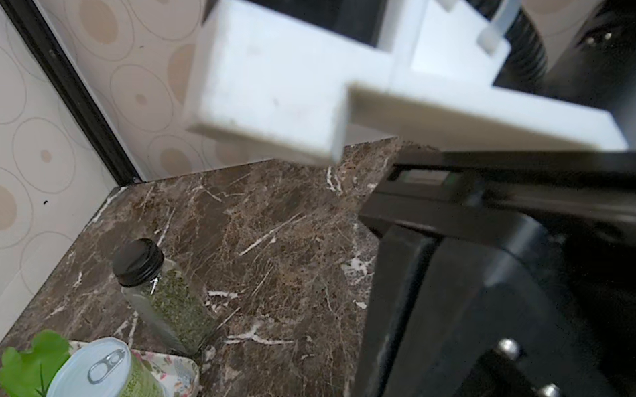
<question>Let me know the depth of pixel (244, 347). Answer in cm. A rough figure will do. Reply in plain English.</question>
<answer>From where the picture was taken, pixel (244, 347) is about 39cm away.</answer>
<question>Let me know the depth of pixel (239, 17). Answer in cm. A rough figure will do. Reply in plain English.</question>
<answer>From where the picture was taken, pixel (239, 17) is about 8cm away.</answer>
<question>Let me know the depth of pixel (241, 136). Answer in cm. A rough figure will do. Reply in plain English.</question>
<answer>From where the picture was taken, pixel (241, 136) is about 8cm away.</answer>
<question>Let me know the depth of pixel (400, 13). Answer in cm. A rough figure will do. Reply in plain English.</question>
<answer>From where the picture was taken, pixel (400, 13) is about 9cm away.</answer>
<question>Let me know the depth of pixel (614, 148). Answer in cm. A rough figure will do. Reply in plain English.</question>
<answer>From where the picture was taken, pixel (614, 148) is about 10cm away.</answer>
<question>Let me know the depth of pixel (100, 235). Answer in cm. A rough figure will do. Reply in plain English.</question>
<answer>From where the picture was taken, pixel (100, 235) is about 62cm away.</answer>
<question>Tell me the distance between the camera and pixel (555, 376). Answer in cm. A rough figure will do. Reply in plain English.</question>
<answer>The scene depth at pixel (555, 376) is 11cm.</answer>
<question>Give me the direct distance from pixel (244, 347) to pixel (241, 136). Answer in cm. A rough figure will do. Reply in plain English.</question>
<answer>Straight-line distance, pixel (244, 347) to pixel (241, 136): 34cm.</answer>
